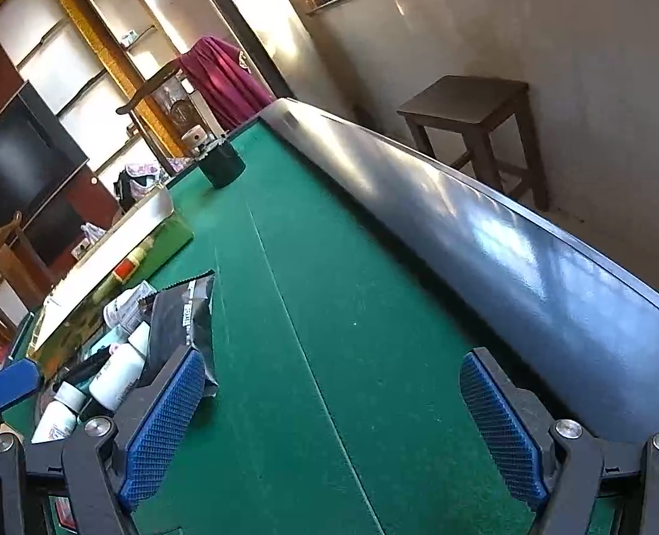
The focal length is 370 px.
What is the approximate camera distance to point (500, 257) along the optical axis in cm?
18.5

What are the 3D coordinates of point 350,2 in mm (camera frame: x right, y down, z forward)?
(88, -1106, 1274)

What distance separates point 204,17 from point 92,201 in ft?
4.343

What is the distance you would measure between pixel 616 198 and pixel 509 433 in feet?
3.312

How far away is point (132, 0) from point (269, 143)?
1.934 metres

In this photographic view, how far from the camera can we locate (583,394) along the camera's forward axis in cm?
11.6

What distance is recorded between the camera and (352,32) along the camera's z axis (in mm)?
1432

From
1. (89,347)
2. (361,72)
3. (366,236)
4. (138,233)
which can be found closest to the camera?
(366,236)

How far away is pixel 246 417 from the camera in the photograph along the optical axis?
201 mm

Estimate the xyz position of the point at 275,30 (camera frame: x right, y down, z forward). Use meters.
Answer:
(-0.275, -1.187, 1.588)

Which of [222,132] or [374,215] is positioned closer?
[374,215]

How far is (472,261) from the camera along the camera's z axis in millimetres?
193

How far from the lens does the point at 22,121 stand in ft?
5.023

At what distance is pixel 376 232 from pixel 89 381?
0.291 metres

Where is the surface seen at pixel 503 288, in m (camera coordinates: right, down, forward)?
(0.086, 0.011, 0.171)

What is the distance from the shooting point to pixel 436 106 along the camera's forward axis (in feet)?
3.139

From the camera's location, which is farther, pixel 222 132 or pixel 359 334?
pixel 222 132

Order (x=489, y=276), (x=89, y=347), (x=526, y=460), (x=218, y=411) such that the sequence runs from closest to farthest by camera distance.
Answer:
(x=526, y=460), (x=489, y=276), (x=218, y=411), (x=89, y=347)

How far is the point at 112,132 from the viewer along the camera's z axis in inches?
74.87

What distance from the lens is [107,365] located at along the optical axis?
0.841 ft

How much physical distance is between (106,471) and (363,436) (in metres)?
0.123

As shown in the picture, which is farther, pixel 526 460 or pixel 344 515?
pixel 344 515

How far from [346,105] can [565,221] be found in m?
1.339
